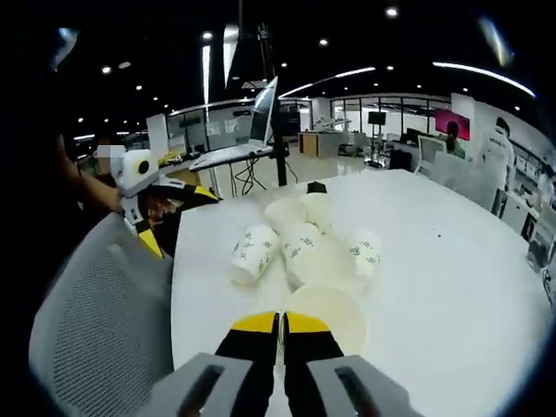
The width of the white paper cup seen at [287, 212] is 7 centimetres.
The distance from the camera to the white paper cup seen at [287, 212] is 32 centimetres.
